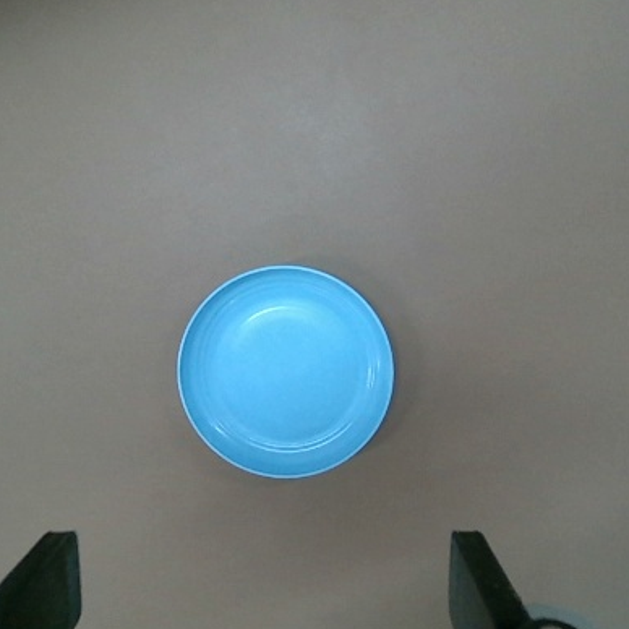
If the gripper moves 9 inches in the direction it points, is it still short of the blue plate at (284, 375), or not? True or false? True.
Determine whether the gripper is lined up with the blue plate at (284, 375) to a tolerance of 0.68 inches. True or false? False.
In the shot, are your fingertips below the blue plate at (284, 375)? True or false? True.
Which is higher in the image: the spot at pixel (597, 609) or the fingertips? The fingertips.
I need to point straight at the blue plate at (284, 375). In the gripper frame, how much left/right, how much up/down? 0.4 inches to the left; 1.5 inches down.
